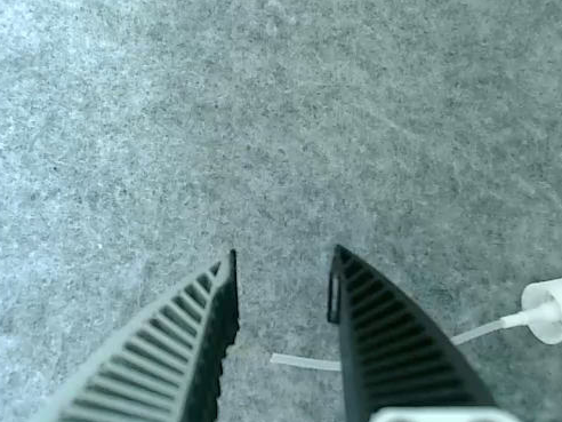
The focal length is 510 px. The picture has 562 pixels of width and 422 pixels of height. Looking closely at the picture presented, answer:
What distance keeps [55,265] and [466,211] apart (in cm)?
17.3

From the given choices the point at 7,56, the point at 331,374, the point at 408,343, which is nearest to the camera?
the point at 408,343

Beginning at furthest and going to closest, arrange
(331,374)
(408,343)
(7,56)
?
(7,56) > (331,374) > (408,343)

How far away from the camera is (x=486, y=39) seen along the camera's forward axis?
24.4 cm

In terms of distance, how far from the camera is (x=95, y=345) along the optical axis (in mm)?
203

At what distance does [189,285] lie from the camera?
0.118m

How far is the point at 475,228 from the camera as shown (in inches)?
8.74

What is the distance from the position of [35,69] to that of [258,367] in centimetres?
15.8

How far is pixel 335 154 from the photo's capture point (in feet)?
0.739

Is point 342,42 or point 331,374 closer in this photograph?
point 331,374

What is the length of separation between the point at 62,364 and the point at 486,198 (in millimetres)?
187

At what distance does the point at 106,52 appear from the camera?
23.0 centimetres

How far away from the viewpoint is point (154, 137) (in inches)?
8.75

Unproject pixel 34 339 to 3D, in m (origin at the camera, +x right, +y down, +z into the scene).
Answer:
(-0.095, 0.049, 0.202)

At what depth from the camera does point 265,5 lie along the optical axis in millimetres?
240

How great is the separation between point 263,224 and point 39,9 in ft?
0.457

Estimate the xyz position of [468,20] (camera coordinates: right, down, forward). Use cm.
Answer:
(9.0, -9.1, 24.6)

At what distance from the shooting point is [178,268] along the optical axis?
0.690ft

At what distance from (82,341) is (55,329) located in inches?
0.45

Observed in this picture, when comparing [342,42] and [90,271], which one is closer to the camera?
[90,271]

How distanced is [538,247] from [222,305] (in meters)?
0.164

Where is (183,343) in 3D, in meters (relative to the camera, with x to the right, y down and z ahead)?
(-0.019, 0.026, 0.101)
